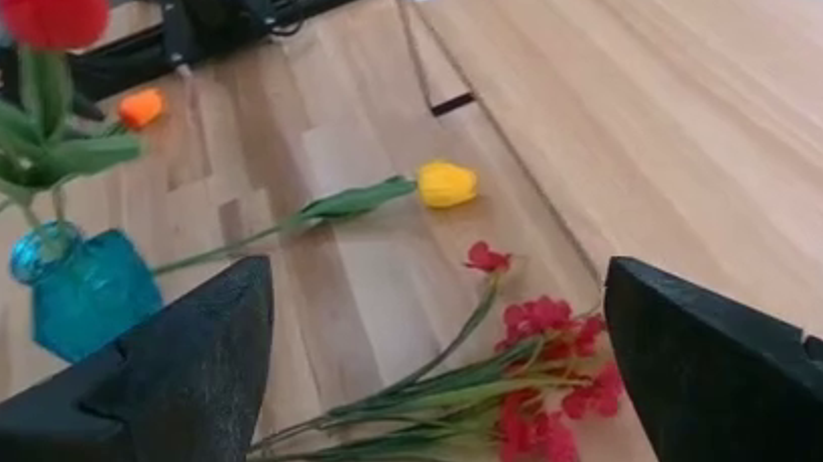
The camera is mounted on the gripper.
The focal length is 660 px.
Prompt: Looking at this wrist-camera photo, should the end effector go up or down to be pointed right at the red tulip seen at (x=55, y=5)?
[A] up
[B] down
Response: A

Prompt: Need to know: does aligning with the red tulip seen at (x=55, y=5) require a leftward move of the jaws?
[A] Yes
[B] No
Response: A

Prompt: I'm aiming for the blue vase: left or right from here?
[A] right
[B] left
Response: B

